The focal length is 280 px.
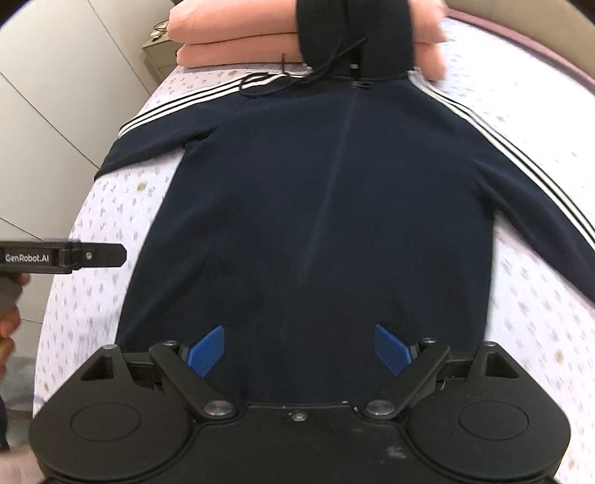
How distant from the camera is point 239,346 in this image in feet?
0.887

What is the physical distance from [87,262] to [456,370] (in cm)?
24.7

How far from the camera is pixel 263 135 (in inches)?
14.23

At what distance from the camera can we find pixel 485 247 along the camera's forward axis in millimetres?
275

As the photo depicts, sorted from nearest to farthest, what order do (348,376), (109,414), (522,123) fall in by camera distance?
(109,414)
(348,376)
(522,123)

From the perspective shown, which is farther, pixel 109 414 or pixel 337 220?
pixel 337 220

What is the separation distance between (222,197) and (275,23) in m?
0.344

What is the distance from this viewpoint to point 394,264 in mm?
282

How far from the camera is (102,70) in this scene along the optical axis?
2.675 feet

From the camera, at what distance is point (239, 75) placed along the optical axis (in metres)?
0.453

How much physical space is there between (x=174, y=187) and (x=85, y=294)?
220 millimetres

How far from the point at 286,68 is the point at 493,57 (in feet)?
1.753

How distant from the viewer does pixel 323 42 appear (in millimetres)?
336

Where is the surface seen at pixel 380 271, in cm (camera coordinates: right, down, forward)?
(8.0, 1.3, 28.1)

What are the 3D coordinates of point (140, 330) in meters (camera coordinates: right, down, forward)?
(-0.195, 0.085, 0.285)

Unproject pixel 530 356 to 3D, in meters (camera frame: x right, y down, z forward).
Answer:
(0.266, 0.114, 0.228)

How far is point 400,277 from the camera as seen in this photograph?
0.276 m

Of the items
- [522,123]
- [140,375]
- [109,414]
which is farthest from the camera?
[522,123]

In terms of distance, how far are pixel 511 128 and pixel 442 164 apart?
0.218 m

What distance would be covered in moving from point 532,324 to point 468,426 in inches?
12.23

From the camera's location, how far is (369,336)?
0.853ft

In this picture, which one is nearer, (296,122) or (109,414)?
(109,414)
